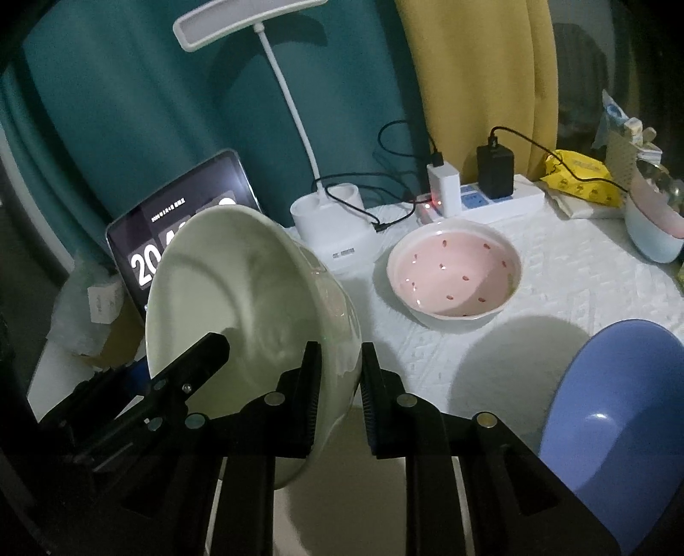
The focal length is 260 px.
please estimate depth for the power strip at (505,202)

Approx. 29.1 centimeters

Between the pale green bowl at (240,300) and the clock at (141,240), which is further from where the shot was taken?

The clock

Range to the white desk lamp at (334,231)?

Approx. 33.2 centimeters

